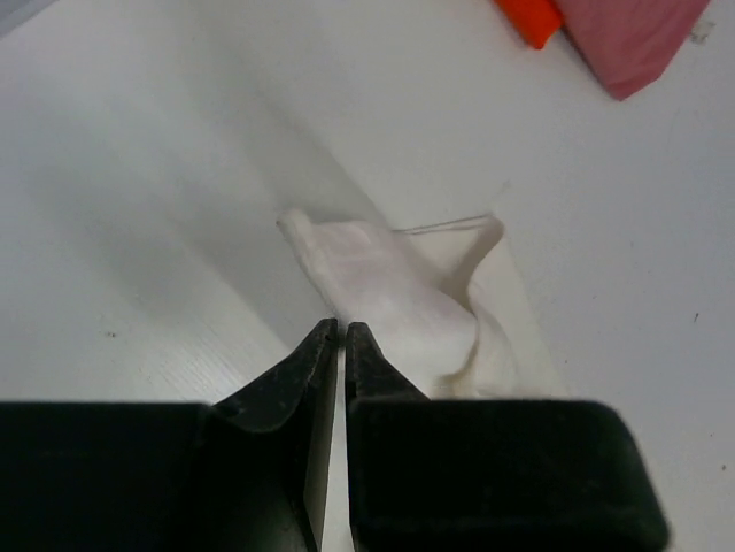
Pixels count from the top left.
depth of the pink-red near (x=643, y=40)
A rough figure will do.
34 cm.
Which is the more faraway one, the surface at (x=487, y=194) or the surface at (x=37, y=259)?
The surface at (x=487, y=194).
Is the surface at (x=280, y=17) less than 10 cm from the camera? Yes or no?
No.
The surface at (x=629, y=205) farther than the surface at (x=337, y=173) by? A rough figure will do.
9 cm.
What distance is the surface at (x=260, y=347) from the camera at? A rough figure will do.
32 cm.
What is the depth value of the surface at (x=510, y=48)? A rough figure will do.
34 cm.
Find the distance between the pink-red near (x=643, y=40) and the surface at (x=510, y=48). A rough figure will do.
10 cm.
